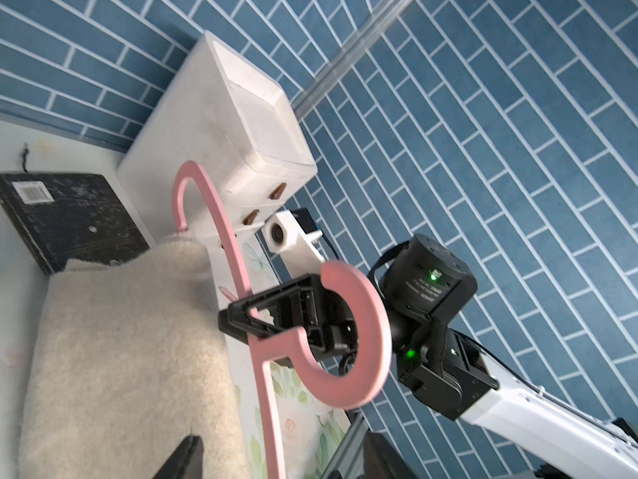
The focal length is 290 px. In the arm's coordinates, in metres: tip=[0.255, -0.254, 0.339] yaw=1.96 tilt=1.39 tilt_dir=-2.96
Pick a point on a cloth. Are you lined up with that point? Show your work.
Cloth: pixel (131, 385)
Where the gripper would land, going straight down: below the picture
Gap right in the picture ≈ 0.017 m
Gap up in the picture ≈ 0.099 m
Picture right, in the arm's axes = (cos(yaw), sin(yaw)) = (cos(1.96), sin(1.96)) = (-0.379, 0.925)
Picture up, in the arm's axes = (-sin(yaw), cos(yaw)) = (-0.925, -0.379)
Move = gap right × picture right + gap up × picture up = 0.017 × (-0.379, 0.925) + 0.099 × (-0.925, -0.379) = (-0.098, -0.022) m
Target = tip + move = (0.255, -0.254) + (-0.098, -0.022) = (0.157, -0.276) m
Length of the move = √((-0.098)² + (-0.022)²) = 0.100 m
Lined up (within 0.02 m)? 0.100 ≥ 0.02, so no
